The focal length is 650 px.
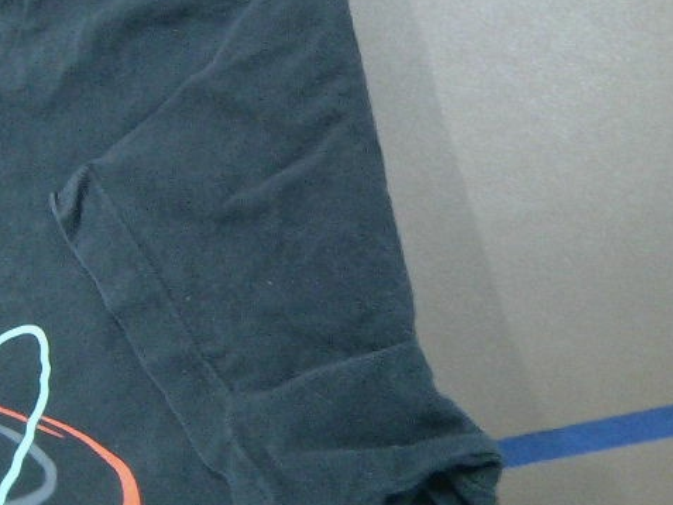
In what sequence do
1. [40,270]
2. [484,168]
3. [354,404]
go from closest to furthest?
[354,404]
[484,168]
[40,270]

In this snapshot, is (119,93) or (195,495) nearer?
(195,495)

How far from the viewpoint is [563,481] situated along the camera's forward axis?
0.217 meters

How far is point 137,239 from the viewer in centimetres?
26.7

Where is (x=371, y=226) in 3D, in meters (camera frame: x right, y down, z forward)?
(0.012, -0.009, 0.230)

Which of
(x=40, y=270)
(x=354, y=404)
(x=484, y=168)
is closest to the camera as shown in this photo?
(x=354, y=404)

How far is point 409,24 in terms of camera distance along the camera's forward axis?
0.262m

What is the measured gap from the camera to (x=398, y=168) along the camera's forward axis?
0.251 m

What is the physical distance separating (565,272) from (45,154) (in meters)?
0.225

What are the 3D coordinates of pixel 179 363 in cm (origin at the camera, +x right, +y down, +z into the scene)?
(-6.1, 4.3, 25.3)

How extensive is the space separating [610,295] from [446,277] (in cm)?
5.6

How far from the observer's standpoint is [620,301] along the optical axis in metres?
0.223

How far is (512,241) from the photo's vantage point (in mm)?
235

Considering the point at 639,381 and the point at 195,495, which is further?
the point at 195,495

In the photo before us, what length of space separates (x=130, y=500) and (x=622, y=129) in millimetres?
230

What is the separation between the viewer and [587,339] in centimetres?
22.3

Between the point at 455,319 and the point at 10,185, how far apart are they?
20.6cm

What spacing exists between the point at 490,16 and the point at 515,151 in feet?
0.186

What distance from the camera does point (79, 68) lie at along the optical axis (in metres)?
0.292

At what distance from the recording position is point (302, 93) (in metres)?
0.248

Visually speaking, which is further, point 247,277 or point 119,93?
point 119,93

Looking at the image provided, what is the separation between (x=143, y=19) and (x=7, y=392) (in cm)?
17.3

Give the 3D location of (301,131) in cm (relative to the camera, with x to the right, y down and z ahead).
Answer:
(-1.3, -4.6, 24.6)
